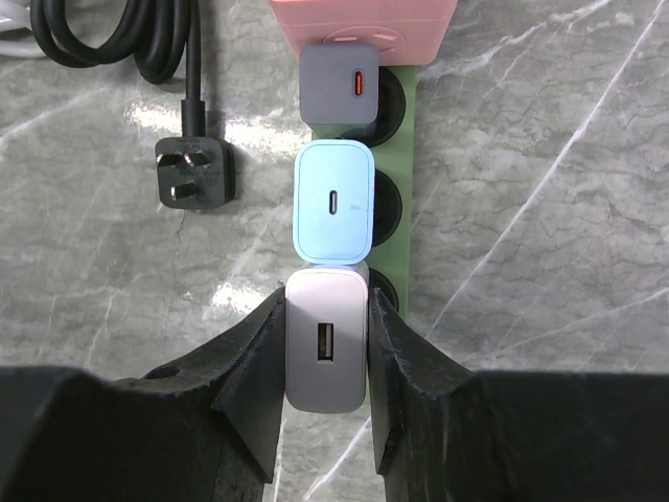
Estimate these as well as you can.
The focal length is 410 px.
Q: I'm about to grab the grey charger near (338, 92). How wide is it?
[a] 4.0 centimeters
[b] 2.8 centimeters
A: b
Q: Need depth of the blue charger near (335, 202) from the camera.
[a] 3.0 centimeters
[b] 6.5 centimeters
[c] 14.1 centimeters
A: c
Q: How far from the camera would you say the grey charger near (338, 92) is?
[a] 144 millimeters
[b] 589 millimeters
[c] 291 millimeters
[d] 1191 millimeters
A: a
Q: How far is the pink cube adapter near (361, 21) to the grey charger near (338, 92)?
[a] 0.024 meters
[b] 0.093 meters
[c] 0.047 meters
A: a
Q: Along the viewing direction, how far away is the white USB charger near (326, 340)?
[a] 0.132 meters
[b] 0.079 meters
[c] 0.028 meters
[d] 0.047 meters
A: a
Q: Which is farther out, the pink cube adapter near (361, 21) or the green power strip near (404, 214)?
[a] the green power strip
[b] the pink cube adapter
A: a
